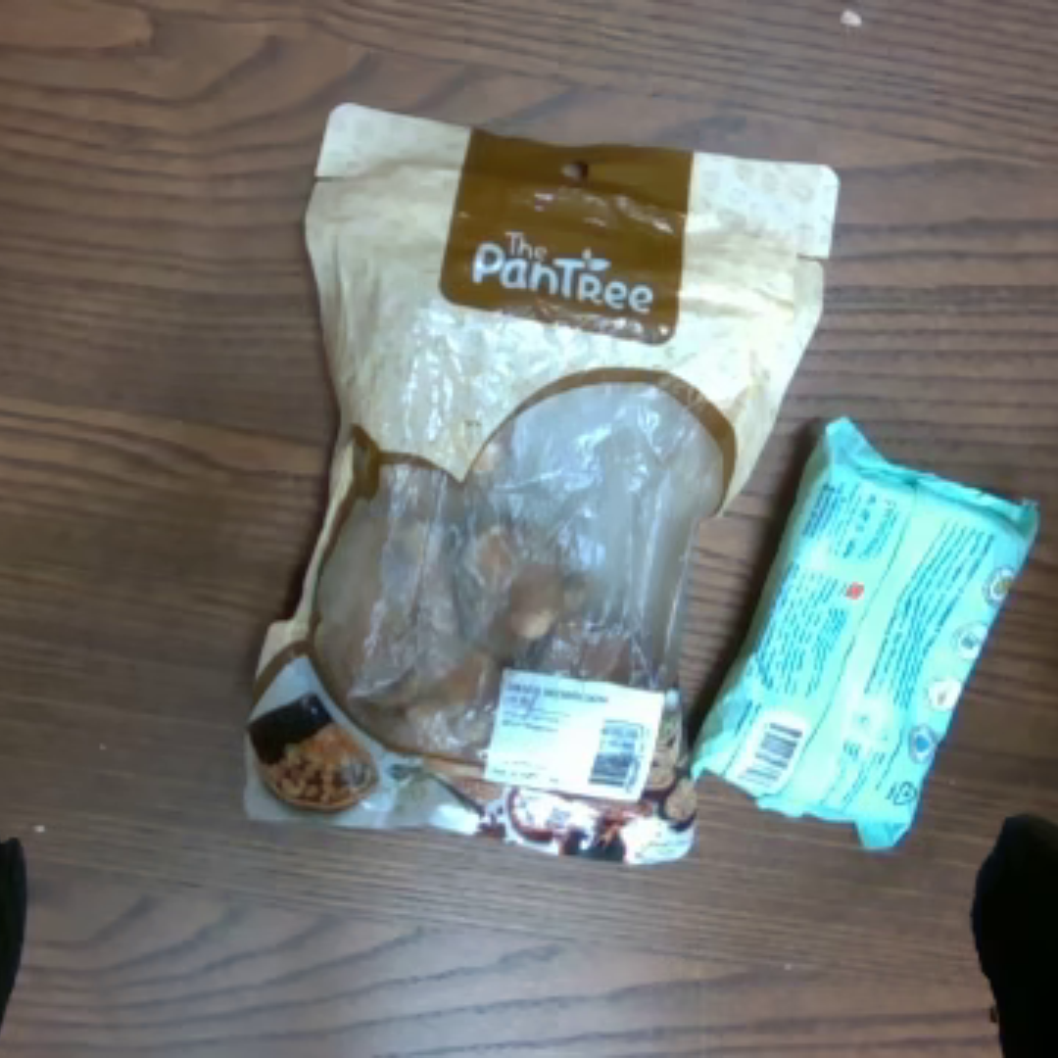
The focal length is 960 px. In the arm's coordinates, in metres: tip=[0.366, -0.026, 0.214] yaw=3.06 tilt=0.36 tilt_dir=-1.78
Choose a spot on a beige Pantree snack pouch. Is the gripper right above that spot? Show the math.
Beige Pantree snack pouch: at (571, 289)
Spot straight below the gripper: (434, 577)
Gap right in the image ≈ 0.039 m
Gap up in the image ≈ 0.085 m
Image right, in the arm's axes = (cos(yaw), sin(yaw)) = (cos(3.06), sin(3.06)) = (-0.997, 0.082)
Image up, in the arm's axes = (-sin(yaw), cos(yaw)) = (-0.082, -0.997)
Move = gap right × image right + gap up × image up = 0.039 × (-0.997, 0.082) + 0.085 × (-0.082, -0.997) = (-0.046, -0.082) m
Goal = tip + move = (0.366, -0.026) + (-0.046, -0.082) = (0.320, -0.108) m
Distance to move = √((-0.046)² + (-0.082)²) = 0.094 m
Lined up (within 0.02 m)? 0.094 ≥ 0.02, so no
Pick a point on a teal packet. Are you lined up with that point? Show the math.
Teal packet: at (906, 545)
Spot straight below the gripper: (434, 577)
Gap right in the image ≈ 0.145 m
Gap up in the image ≈ 0.011 m
Image right, in the arm's axes = (cos(yaw), sin(yaw)) = (cos(3.06), sin(3.06)) = (-0.997, 0.082)
Image up, in the arm's axes = (-sin(yaw), cos(yaw)) = (-0.082, -0.997)
Move = gap right × image right + gap up × image up = 0.145 × (-0.997, 0.082) + 0.011 × (-0.082, -0.997) = (-0.145, 0.001) m
Goal = tip + move = (0.366, -0.026) + (-0.145, 0.001) = (0.221, -0.025) m
Distance to move = √((-0.145)² + 0.001²) = 0.145 m
Lined up (within 0.02 m)? 0.145 ≥ 0.02, so no
